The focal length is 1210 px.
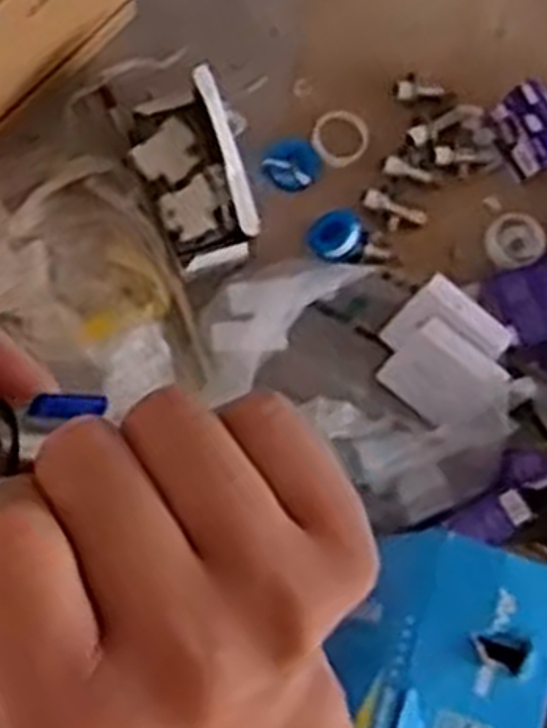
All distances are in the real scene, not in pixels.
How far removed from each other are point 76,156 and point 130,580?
132.9cm

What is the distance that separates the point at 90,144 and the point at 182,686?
1365mm

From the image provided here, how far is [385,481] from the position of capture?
144.1 centimetres

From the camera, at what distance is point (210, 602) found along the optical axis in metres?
0.25

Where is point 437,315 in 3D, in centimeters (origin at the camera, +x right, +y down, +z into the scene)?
(19.5, -5.9, 147.1)

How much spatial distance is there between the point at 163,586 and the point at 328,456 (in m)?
0.05

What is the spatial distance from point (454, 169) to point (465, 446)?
365 mm

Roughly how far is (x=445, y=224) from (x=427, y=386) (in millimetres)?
239

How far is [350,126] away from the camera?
1.57m

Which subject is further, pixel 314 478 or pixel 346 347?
pixel 346 347

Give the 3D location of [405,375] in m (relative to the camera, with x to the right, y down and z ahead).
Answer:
(0.157, 0.012, 1.477)

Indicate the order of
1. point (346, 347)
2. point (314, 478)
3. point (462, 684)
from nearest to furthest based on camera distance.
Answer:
point (314, 478)
point (462, 684)
point (346, 347)

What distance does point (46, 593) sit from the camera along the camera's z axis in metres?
0.24

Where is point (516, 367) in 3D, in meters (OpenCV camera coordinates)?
(0.292, 0.002, 1.508)

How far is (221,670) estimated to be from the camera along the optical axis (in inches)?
9.83

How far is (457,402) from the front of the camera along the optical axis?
1.45 metres

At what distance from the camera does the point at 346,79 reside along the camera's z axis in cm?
158.4

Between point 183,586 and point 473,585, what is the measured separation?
33.65 inches

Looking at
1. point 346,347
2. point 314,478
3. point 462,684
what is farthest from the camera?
point 346,347

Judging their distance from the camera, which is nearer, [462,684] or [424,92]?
[462,684]

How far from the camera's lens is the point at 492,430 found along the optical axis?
57.73 inches

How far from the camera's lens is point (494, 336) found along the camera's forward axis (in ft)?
4.79
